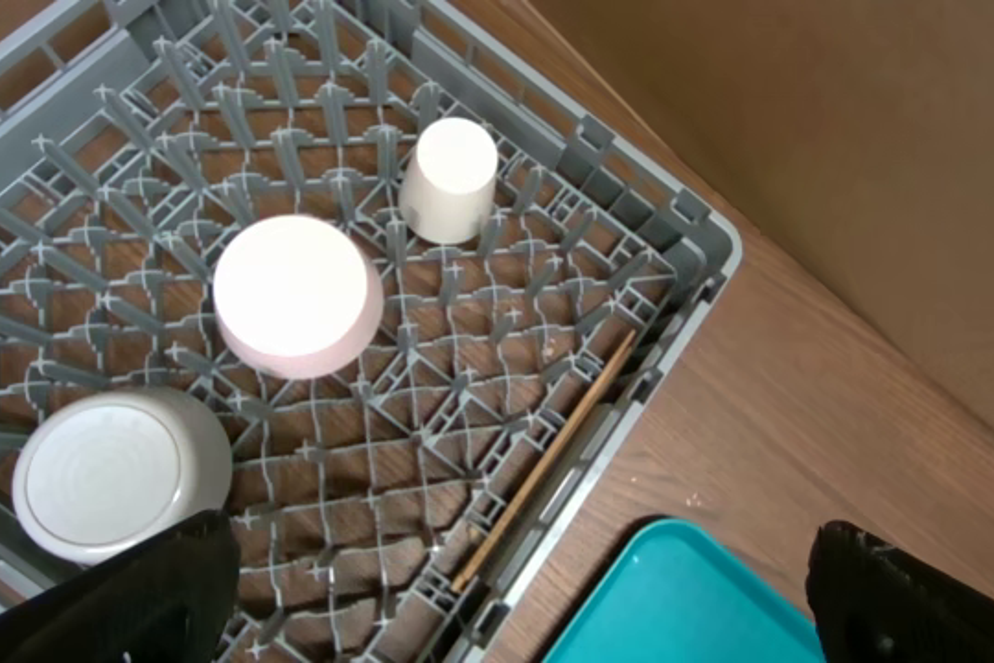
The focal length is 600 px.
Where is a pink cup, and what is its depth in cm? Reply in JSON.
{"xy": [297, 282], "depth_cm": 40.0}
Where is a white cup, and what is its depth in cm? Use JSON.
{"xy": [126, 468], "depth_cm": 35.2}
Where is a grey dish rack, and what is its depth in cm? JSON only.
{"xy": [240, 109], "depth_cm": 48.1}
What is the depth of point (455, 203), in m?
0.433
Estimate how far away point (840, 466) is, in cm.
56.1
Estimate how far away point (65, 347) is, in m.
0.440
